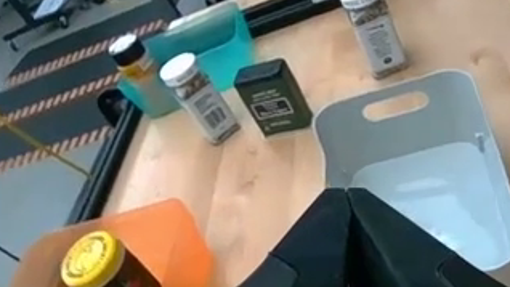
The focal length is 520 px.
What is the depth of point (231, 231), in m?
0.516
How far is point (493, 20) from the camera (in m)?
0.595
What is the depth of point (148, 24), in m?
3.405
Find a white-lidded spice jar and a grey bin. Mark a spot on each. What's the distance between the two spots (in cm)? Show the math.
White-lidded spice jar: pixel (185, 77), depth ~ 57.7 cm
Grey bin: pixel (420, 156), depth ~ 48.5 cm
Offset across the image ~ 25.3 cm
Depth offset = 57.7 - 48.5 = 9.2 cm
Total distance = sqrt(offset across the image**2 + depth offset**2) = sqrt(25.3**2 + 9.2**2) = 26.9 cm
